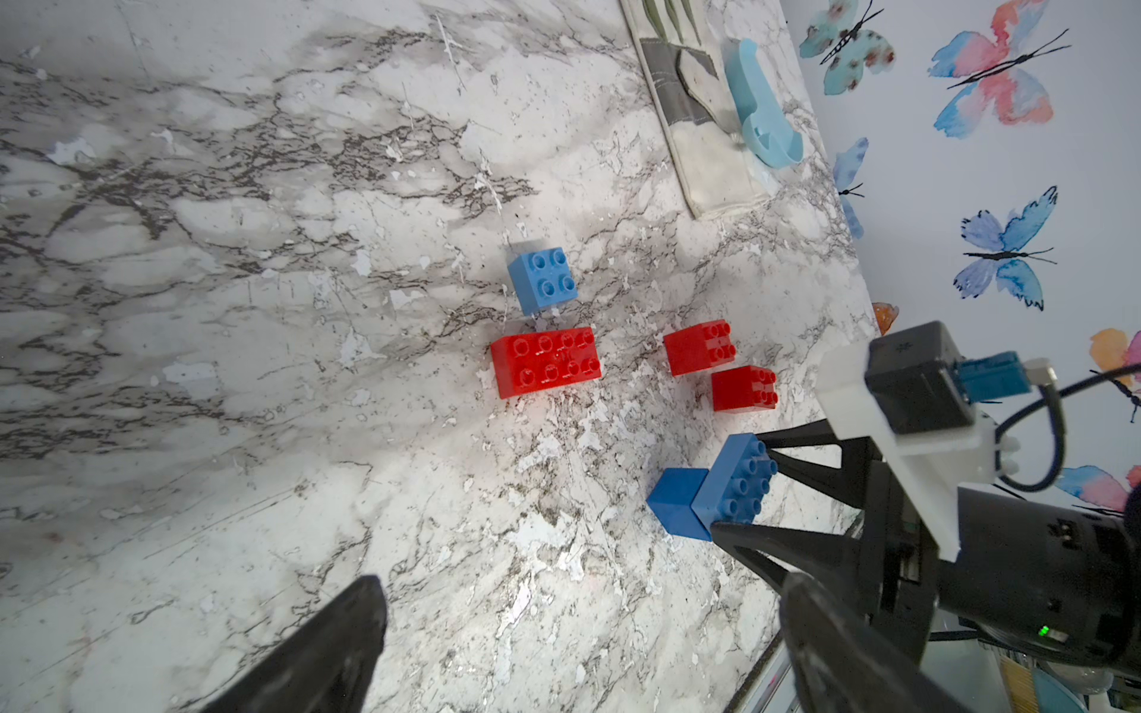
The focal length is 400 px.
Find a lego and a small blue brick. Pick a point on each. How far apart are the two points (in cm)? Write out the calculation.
Lego: pixel (548, 360), depth ≈ 23.5 cm
Small blue brick: pixel (544, 286), depth ≈ 24.6 cm
Gap in the image plane ≈ 4.3 cm
Depth gap = 24.6 - 23.5 = 1.1 cm
Straight-line distance = √(gap in the image plane² + depth gap²) = √(4.3² + 1.1²) = 4.4 cm
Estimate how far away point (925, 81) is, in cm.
56.0
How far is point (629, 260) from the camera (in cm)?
31.9
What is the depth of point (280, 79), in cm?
19.7
